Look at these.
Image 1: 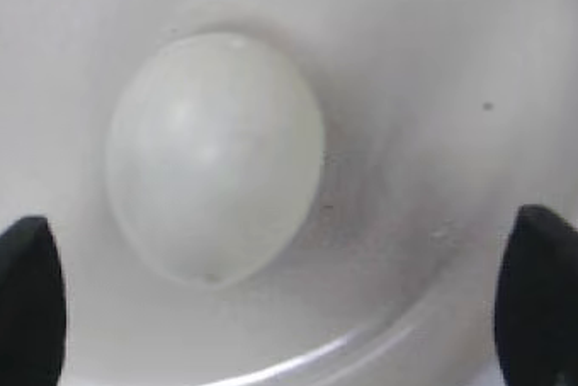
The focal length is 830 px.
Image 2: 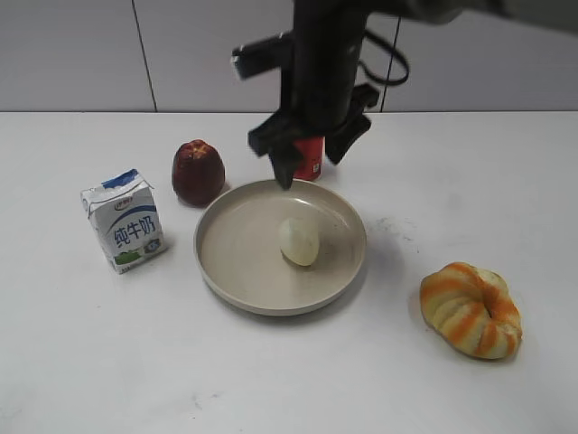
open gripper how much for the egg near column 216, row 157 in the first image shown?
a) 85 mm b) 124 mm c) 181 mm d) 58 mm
d
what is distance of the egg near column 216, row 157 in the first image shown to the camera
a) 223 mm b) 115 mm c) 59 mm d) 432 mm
a
